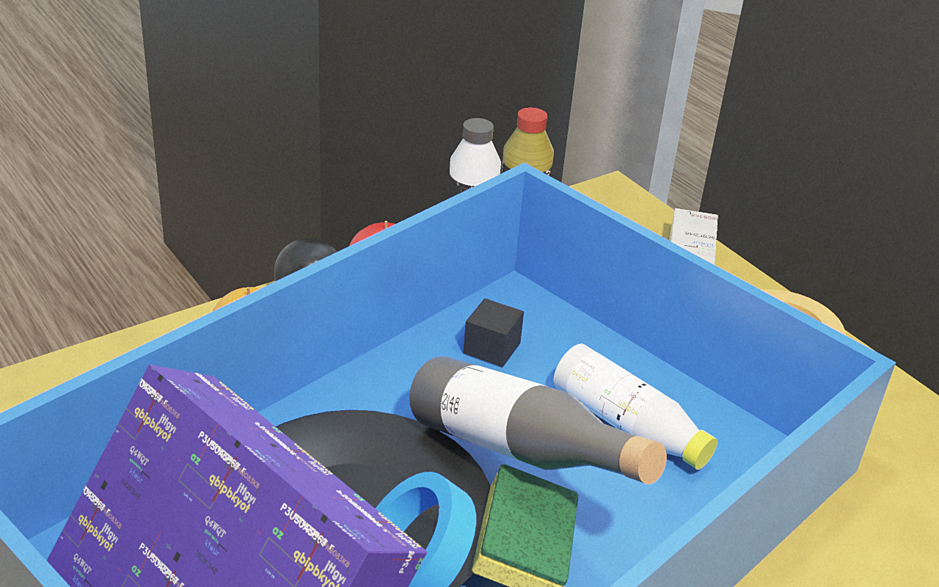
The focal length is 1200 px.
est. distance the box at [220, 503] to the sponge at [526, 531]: 9 in
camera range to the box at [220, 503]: 30 in
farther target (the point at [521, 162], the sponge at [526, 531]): the point at [521, 162]
